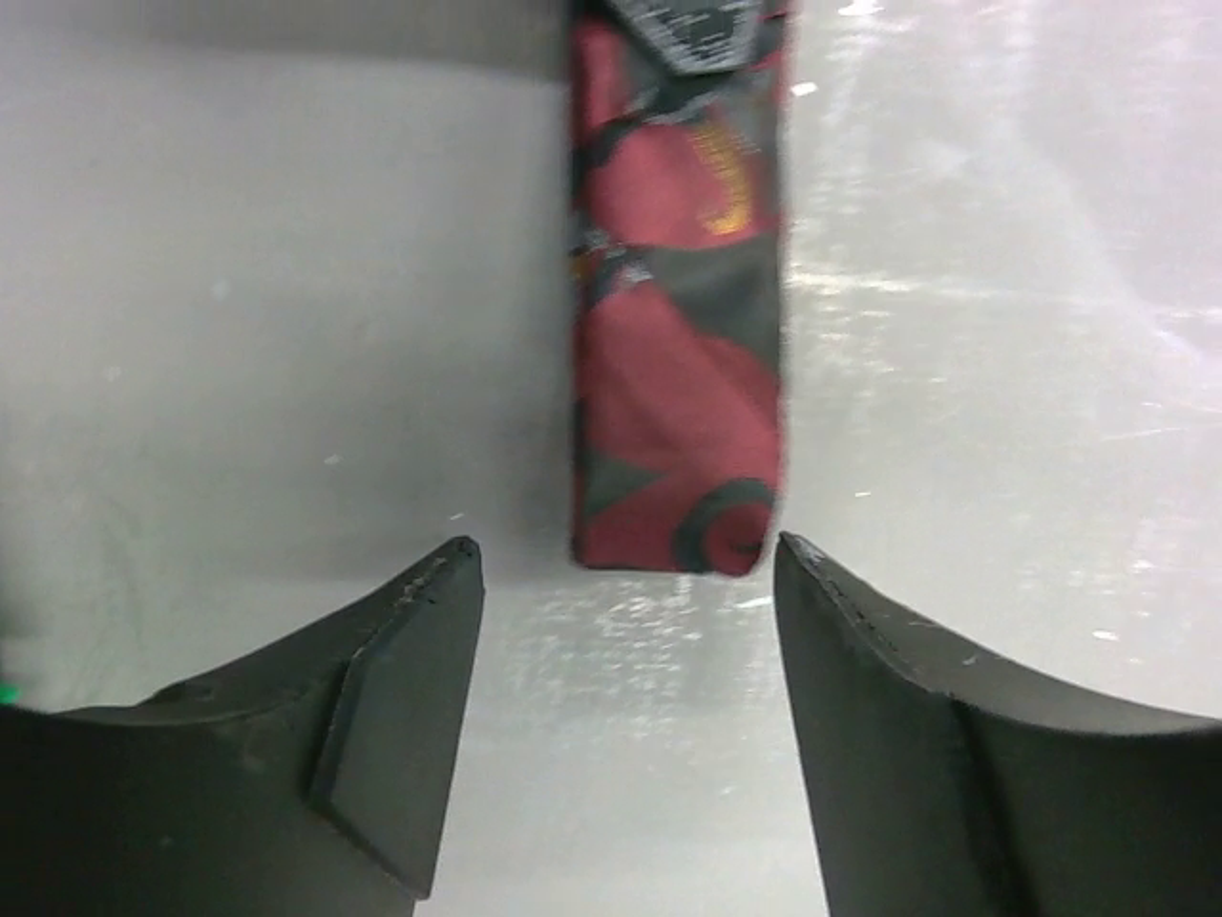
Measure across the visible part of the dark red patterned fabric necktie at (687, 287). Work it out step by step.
Physical span: about 3.2 cm
Endpoints: (579, 287), (779, 287)
Apparent span = 779 - 579 = 200 px
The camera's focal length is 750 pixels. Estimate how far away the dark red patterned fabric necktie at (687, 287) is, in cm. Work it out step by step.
Depth = focal length * physical span / apparent span = 750 * 3.2 / 200 = 12.0 cm
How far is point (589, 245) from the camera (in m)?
0.118
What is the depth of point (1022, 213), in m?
0.148
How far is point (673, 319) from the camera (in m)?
0.117
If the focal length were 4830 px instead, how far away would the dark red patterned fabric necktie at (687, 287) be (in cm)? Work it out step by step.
Depth = focal length * physical span / apparent span = 4830 * 3.2 / 200 = 77.3 cm
